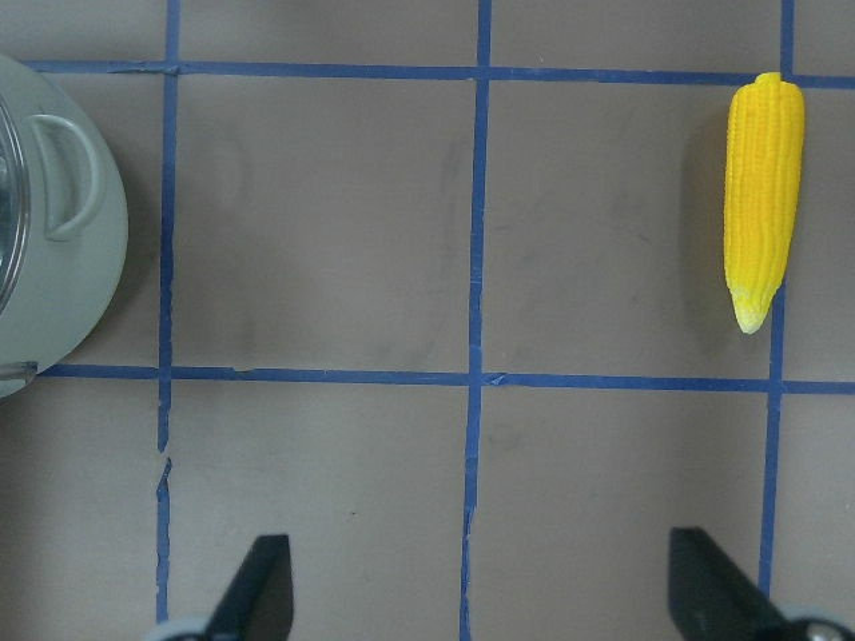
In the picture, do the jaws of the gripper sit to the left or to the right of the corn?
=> left
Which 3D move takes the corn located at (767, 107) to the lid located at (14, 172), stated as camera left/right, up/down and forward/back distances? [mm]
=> left 470, down 68, back 92
